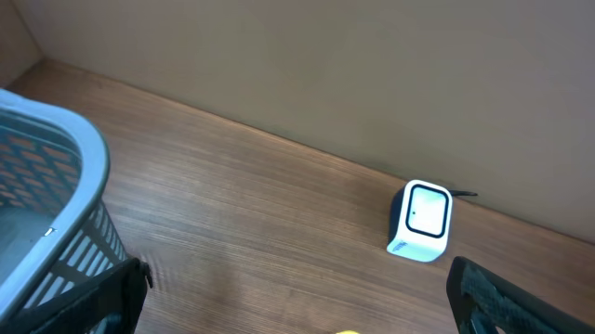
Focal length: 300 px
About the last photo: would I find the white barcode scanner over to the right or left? Right.
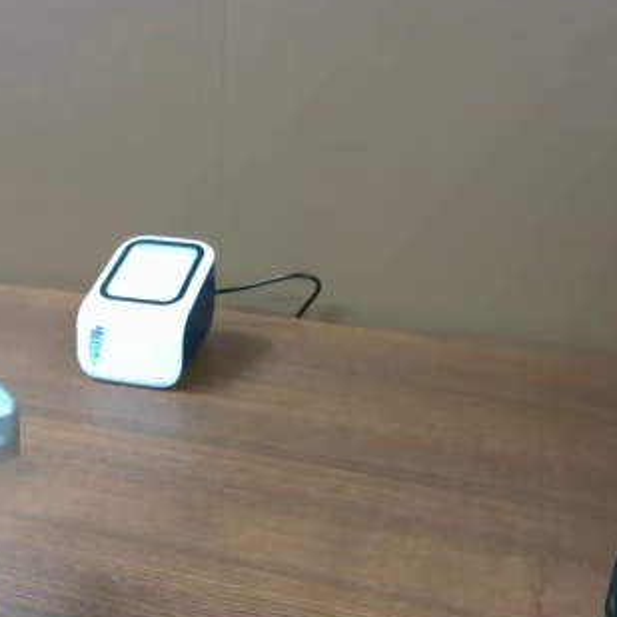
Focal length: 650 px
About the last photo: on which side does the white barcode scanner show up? Left.
